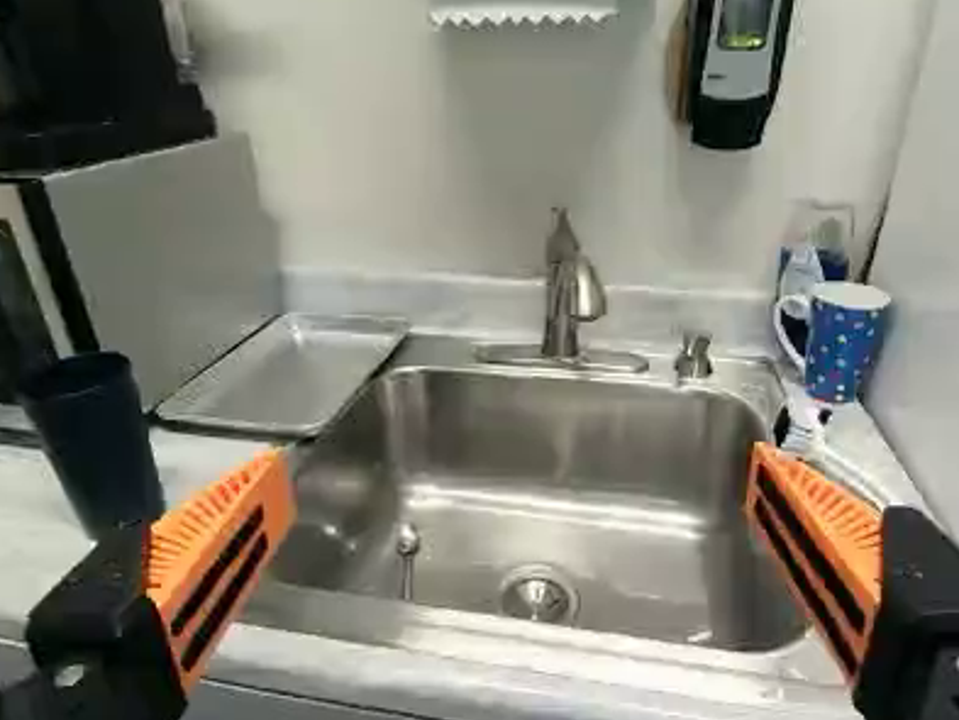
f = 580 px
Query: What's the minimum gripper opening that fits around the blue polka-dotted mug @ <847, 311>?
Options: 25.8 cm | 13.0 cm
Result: 13.0 cm
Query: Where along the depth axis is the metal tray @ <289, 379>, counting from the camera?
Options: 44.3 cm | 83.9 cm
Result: 83.9 cm
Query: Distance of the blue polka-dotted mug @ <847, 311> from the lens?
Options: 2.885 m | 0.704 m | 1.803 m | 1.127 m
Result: 0.704 m
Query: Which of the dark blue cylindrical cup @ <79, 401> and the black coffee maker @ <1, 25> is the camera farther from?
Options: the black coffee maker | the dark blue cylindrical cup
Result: the black coffee maker
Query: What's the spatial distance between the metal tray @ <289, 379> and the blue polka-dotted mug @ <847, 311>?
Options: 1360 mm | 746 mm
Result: 746 mm
